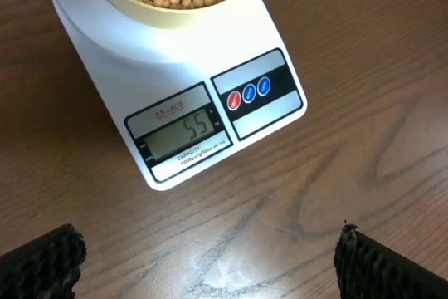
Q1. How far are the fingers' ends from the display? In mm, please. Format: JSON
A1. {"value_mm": 120}

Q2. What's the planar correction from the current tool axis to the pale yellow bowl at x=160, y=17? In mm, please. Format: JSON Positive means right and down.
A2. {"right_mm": -30, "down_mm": -72}

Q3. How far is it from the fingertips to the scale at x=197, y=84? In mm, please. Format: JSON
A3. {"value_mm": 141}

